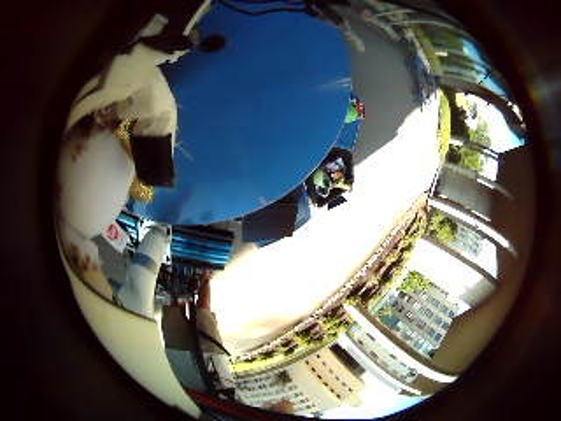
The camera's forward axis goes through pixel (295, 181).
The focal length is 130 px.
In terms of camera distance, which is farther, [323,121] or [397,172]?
[397,172]

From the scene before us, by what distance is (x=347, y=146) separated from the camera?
981mm

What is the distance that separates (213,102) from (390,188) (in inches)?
137.90

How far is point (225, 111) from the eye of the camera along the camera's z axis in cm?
28.2

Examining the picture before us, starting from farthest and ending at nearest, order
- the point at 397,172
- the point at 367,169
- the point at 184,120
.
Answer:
the point at 397,172 > the point at 367,169 > the point at 184,120

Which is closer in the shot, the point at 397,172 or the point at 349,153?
the point at 349,153

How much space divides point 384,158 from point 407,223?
168.10 inches

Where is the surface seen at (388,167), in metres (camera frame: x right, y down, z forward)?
(2.007, -0.555, 2.366)

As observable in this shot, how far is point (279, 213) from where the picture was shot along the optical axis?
0.777 meters

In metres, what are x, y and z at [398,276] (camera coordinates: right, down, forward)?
(4.214, 3.281, 3.727)

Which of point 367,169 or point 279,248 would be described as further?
point 367,169

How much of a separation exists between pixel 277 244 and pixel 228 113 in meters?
1.441

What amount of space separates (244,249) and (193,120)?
1.294 meters

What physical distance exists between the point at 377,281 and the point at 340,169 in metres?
5.015

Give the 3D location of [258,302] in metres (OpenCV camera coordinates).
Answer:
(-0.545, 1.713, 1.661)

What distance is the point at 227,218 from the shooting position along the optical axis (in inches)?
15.04

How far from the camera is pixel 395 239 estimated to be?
3.985 meters

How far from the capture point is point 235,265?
4.170 ft

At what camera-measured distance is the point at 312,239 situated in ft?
5.905

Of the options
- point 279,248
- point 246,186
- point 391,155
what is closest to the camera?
point 246,186

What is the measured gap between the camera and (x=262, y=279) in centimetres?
152.8

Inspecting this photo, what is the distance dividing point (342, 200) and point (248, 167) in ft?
4.905

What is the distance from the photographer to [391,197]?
9.555ft
